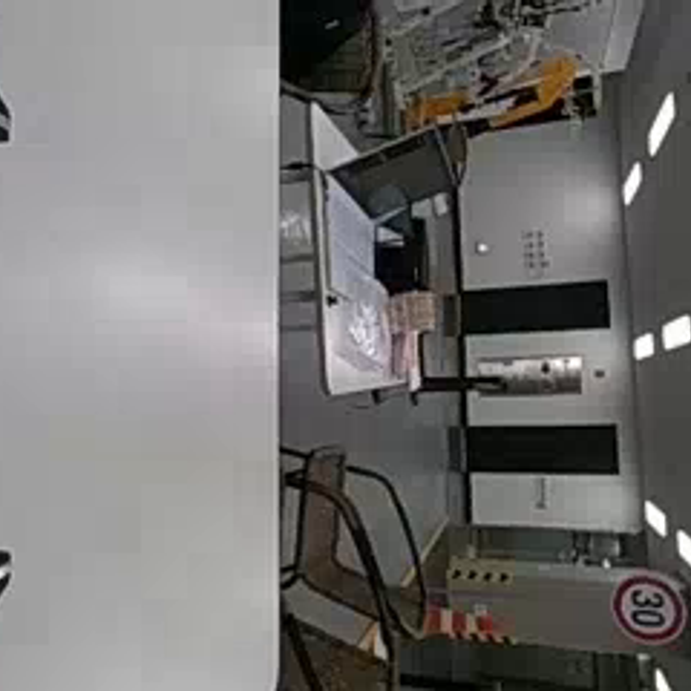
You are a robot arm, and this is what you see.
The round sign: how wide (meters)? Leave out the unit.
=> 0.45
